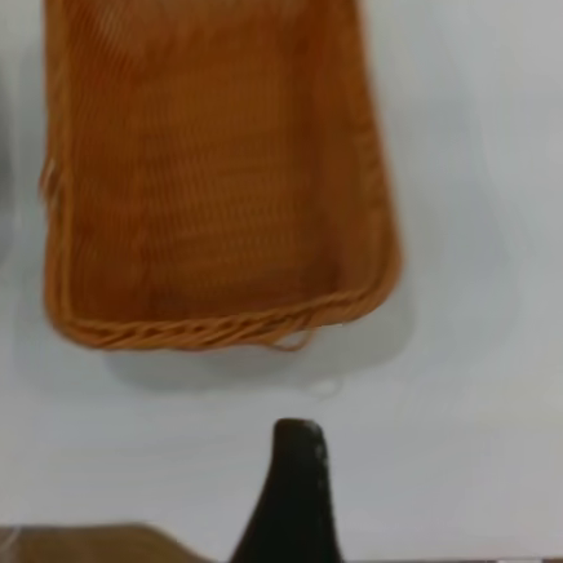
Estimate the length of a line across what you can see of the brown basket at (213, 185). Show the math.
True size: about 20.0 cm
Edge pixels: (48, 145), (380, 145)
Size in the image = 380 - 48 = 332 px
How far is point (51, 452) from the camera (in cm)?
48.8
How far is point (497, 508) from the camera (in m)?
0.428
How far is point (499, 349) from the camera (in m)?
0.458
